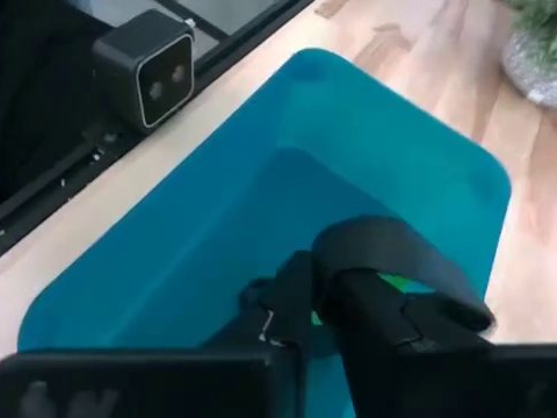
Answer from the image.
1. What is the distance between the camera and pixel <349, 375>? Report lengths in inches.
3.4 inches
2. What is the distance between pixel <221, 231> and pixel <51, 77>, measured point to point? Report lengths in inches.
12.8 inches
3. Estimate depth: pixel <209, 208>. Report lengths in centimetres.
19.7 centimetres
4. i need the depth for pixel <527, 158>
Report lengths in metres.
0.304 metres
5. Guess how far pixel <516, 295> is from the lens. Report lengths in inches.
9.1 inches
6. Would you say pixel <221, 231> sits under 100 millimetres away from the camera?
No
